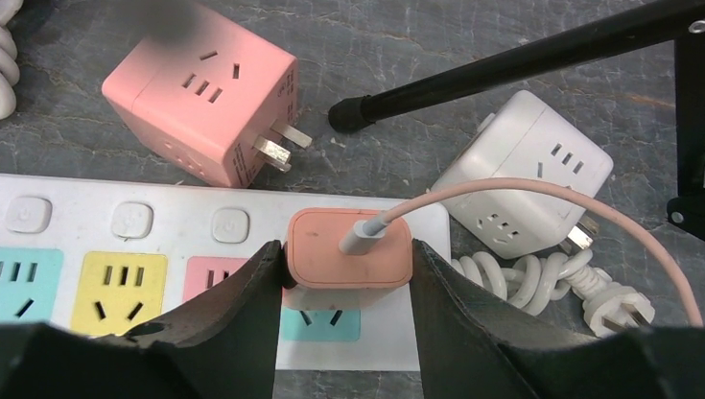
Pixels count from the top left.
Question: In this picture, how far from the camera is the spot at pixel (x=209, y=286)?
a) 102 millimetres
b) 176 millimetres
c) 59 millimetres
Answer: b

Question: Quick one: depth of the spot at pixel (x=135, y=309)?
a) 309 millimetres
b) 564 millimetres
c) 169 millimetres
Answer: c

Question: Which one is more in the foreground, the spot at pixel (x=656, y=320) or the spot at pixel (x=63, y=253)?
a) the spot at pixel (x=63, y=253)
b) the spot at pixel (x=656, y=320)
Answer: a

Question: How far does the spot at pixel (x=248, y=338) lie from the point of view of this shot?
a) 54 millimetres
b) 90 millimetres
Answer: b

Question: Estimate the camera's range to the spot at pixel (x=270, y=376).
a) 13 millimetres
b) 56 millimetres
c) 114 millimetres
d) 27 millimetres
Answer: c

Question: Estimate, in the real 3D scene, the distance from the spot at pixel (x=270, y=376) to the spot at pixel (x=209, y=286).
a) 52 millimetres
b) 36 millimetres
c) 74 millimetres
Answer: c

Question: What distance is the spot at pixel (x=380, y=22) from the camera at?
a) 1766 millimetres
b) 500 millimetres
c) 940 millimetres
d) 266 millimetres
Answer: d

